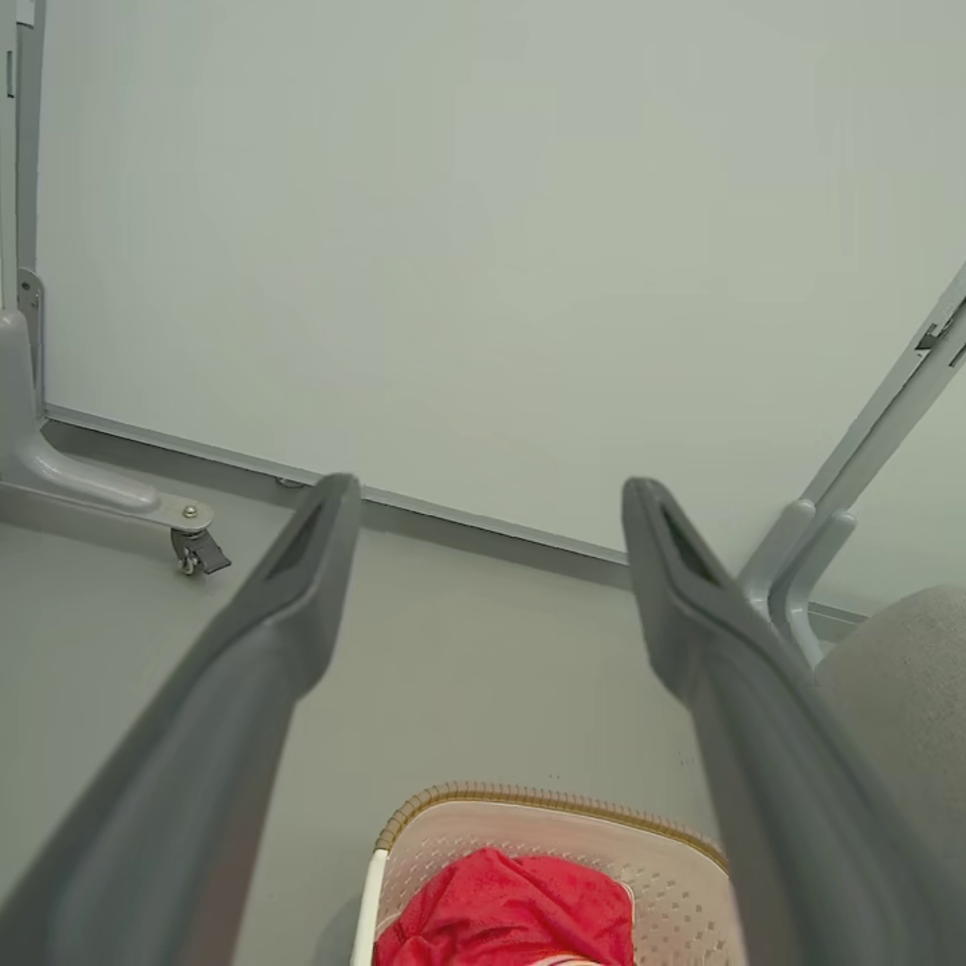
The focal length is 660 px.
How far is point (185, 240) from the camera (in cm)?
66.7
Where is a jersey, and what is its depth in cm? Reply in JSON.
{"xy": [513, 906], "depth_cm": 44.6}
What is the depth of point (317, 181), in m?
0.642
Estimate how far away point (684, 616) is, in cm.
8.3
